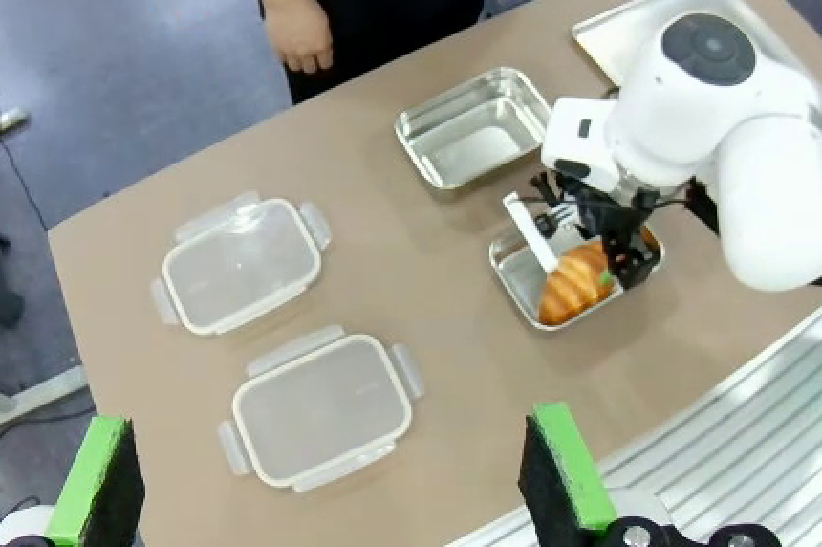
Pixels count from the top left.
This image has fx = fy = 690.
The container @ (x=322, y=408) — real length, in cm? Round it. That's around 24 centimeters.
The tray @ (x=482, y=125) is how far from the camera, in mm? 901 millimeters.
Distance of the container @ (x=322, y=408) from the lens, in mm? Around 769 millimeters.
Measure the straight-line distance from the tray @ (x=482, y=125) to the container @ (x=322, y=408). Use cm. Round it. ~42 centimeters
